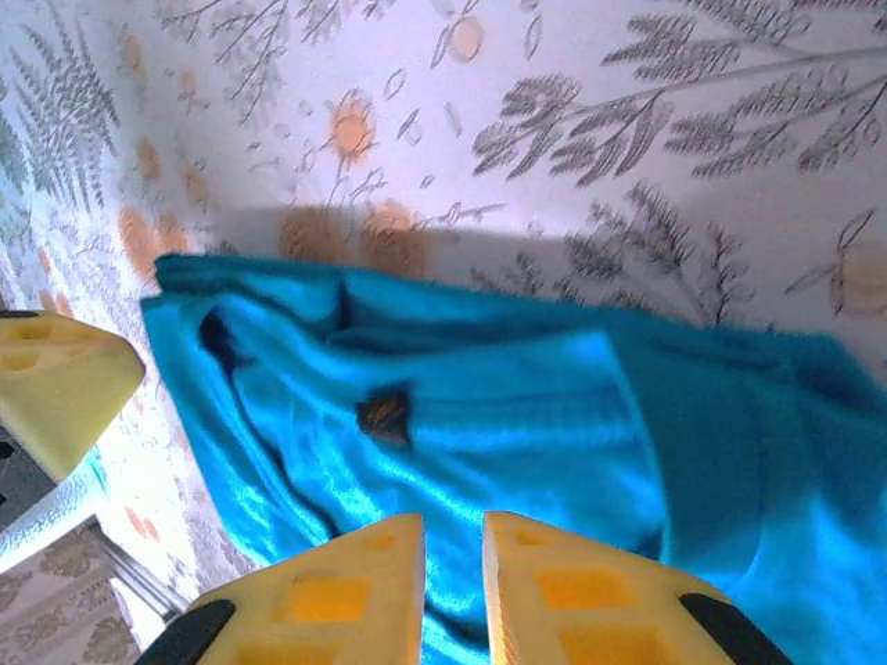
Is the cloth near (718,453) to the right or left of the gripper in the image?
right
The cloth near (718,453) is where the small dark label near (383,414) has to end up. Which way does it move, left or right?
right
